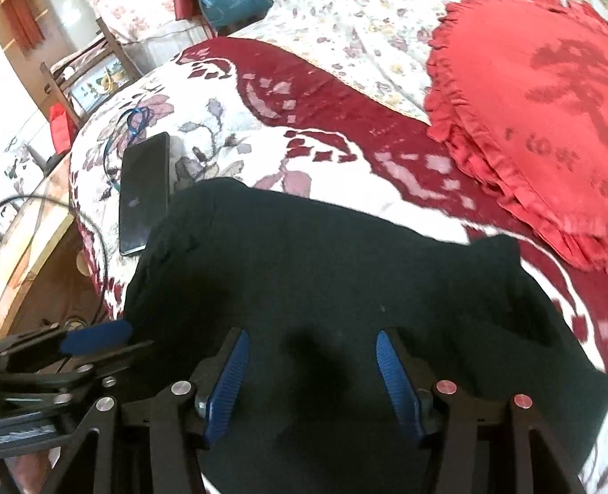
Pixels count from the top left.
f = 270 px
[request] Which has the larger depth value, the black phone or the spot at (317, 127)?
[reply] the spot at (317, 127)
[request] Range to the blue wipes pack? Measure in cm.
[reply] I don't see a blue wipes pack.
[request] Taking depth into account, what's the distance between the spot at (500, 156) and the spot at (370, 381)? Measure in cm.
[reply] 22.7 centimeters
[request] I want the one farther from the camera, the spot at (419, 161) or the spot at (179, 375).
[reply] the spot at (419, 161)
